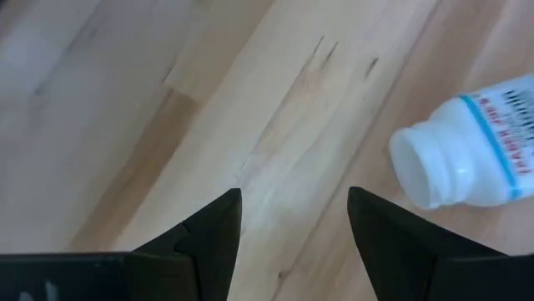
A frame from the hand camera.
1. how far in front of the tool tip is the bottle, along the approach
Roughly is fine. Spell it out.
Six millimetres.
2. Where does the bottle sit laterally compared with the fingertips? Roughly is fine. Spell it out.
Sixty-nine millimetres to the right.
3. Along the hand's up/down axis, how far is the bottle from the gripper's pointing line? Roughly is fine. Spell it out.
Seventeen millimetres up.
